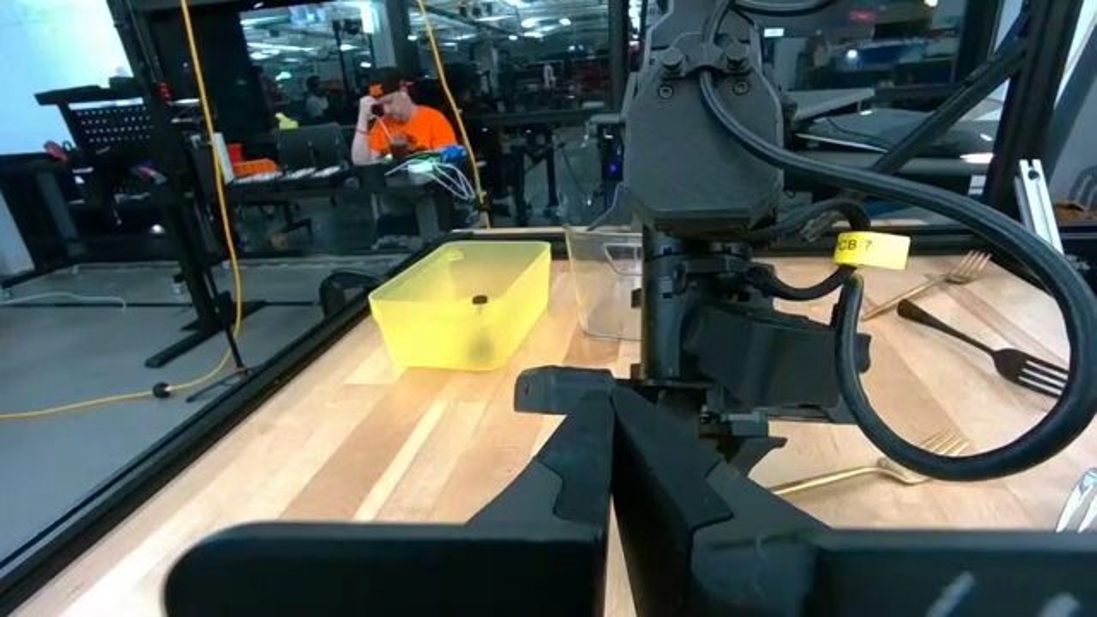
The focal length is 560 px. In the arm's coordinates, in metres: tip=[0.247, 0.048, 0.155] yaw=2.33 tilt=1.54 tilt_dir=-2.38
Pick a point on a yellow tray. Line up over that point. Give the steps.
Yellow tray: at (458, 307)
Going straight down, the gripper lands: below the picture
Error right in the picture ≈ -0.097 m
Error up in the picture ≈ 0.345 m
Picture right, in the arm's axes = (cos(yaw), sin(yaw)) = (cos(2.33), sin(2.33)) = (-0.688, 0.725)
Picture up, in the arm's axes = (-sin(yaw), cos(yaw)) = (-0.725, -0.688)
Move = error right × picture right + error up × picture up = -0.097 × (-0.688, 0.725) + 0.345 × (-0.725, -0.688) = (-0.183, -0.308) m
Target = tip + move = (0.247, 0.048) + (-0.183, -0.308) = (0.064, -0.260) m
Length of the move = √((-0.183)² + (-0.308)²) = 0.358 m
Lined up to begin with (within 0.02 m)? 0.358 ≥ 0.02, so no
